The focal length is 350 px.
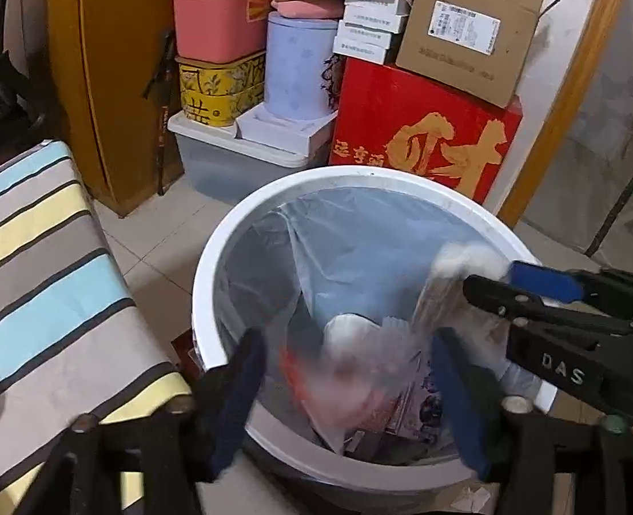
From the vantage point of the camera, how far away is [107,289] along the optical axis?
193 millimetres

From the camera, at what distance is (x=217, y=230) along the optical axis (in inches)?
8.69

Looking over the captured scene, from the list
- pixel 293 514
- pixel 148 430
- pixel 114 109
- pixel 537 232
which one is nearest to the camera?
pixel 148 430

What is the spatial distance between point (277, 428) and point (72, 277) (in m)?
0.17

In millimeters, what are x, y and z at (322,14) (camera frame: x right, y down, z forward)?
(1, -522, 626)

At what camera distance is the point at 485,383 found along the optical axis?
0.08 meters

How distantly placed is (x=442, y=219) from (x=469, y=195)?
53.5 centimetres

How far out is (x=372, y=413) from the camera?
24.0 centimetres

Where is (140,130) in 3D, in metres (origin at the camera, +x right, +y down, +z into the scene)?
(-0.480, -0.333, 0.820)

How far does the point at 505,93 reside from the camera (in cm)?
53.0

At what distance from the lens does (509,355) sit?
0.407 ft

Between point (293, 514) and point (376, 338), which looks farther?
point (376, 338)

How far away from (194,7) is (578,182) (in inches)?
48.43

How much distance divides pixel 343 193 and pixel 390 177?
0.136ft

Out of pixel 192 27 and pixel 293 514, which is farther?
pixel 192 27

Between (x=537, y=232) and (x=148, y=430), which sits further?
(x=537, y=232)

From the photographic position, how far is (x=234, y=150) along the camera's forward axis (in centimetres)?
80.1

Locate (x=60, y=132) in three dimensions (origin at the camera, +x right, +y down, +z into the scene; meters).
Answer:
(-0.698, -0.322, 0.717)

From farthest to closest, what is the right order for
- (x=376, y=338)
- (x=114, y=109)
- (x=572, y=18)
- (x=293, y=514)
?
(x=114, y=109) → (x=572, y=18) → (x=376, y=338) → (x=293, y=514)

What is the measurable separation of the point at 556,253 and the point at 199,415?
1.31 meters

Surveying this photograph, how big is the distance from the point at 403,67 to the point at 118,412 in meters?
0.71

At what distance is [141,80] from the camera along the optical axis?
72.8 cm

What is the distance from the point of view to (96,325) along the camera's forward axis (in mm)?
176
